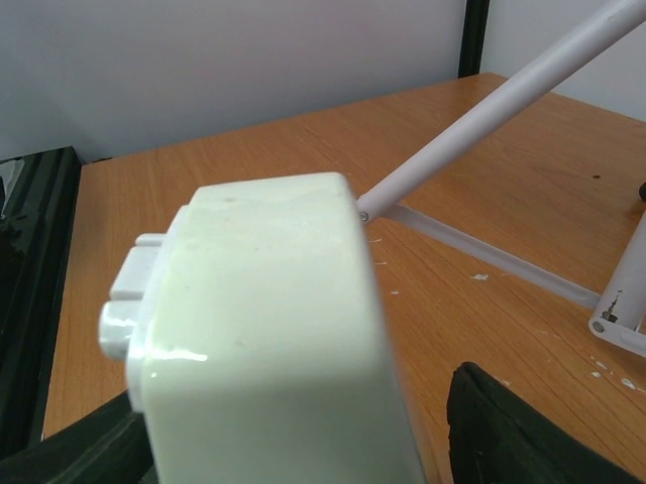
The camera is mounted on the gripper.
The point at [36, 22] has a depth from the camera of 51 centimetres.
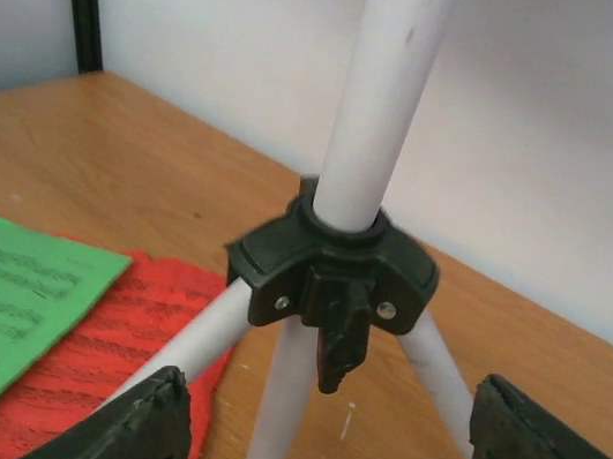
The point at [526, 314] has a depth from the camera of 49 centimetres.
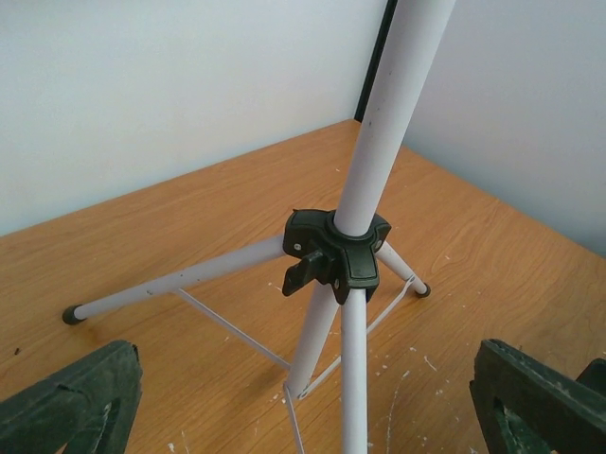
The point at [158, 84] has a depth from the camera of 49 centimetres.
